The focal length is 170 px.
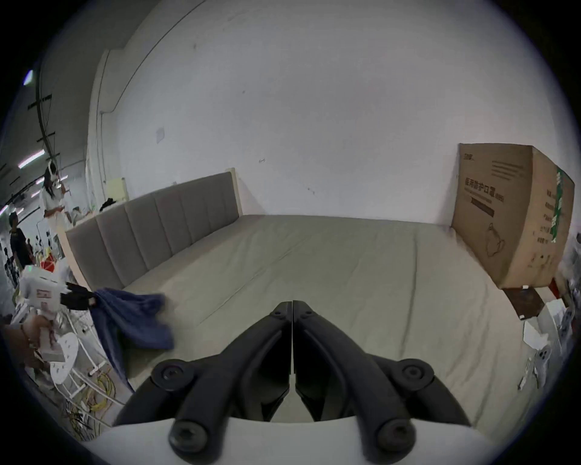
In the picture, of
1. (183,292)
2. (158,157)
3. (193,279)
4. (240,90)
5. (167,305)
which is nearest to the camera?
(167,305)

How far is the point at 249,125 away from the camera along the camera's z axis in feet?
3.373

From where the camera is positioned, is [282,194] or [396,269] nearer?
[396,269]

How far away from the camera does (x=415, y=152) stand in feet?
2.326

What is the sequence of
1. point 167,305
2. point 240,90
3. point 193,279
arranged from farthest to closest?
point 240,90
point 193,279
point 167,305

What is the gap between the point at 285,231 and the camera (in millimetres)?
921

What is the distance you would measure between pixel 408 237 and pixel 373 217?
0.301 meters

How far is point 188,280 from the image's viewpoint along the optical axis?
0.583 meters

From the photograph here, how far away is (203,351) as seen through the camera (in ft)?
1.017

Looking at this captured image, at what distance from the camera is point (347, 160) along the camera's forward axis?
2.927 ft

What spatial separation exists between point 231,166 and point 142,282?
101.5 cm

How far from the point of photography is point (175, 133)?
132.6cm

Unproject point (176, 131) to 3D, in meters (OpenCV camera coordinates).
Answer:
(-1.167, -1.041, 1.307)

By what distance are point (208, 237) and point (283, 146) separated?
742mm

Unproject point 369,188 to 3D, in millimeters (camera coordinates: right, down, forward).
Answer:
(459, -255, 909)

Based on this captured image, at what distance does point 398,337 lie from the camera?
11.49 inches

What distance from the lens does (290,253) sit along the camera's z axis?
70.1 cm

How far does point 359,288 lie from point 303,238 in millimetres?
400

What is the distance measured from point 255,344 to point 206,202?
43.41 inches

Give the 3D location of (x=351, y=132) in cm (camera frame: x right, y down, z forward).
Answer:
(34.0, -55.8, 81.4)

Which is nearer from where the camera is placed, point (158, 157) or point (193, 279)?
point (193, 279)

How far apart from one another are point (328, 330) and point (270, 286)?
0.471 meters

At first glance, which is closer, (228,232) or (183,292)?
(183,292)
